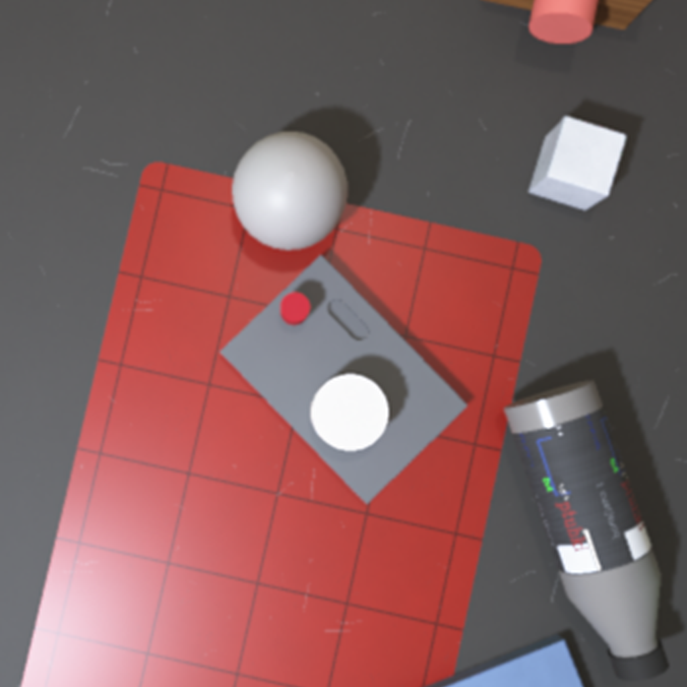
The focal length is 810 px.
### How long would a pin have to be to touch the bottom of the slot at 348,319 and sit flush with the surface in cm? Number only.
0.4

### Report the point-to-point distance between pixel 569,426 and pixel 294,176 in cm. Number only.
20.4

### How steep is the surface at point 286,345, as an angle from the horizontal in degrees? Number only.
0

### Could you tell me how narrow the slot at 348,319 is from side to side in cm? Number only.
1.2

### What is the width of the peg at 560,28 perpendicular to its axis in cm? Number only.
3.5

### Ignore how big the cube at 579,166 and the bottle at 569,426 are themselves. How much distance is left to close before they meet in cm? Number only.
10.7

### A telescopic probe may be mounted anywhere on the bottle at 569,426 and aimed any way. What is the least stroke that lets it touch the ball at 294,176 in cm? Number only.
14.5

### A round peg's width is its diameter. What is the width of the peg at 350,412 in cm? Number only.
4.2

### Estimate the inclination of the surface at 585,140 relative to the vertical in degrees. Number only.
90

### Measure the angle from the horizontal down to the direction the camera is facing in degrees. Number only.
83

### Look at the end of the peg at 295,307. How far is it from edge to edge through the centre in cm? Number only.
1.7

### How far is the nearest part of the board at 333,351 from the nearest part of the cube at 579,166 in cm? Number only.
12.2

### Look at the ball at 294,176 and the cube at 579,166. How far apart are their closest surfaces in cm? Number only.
11.6

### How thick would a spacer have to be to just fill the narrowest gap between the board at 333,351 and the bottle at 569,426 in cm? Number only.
2.1

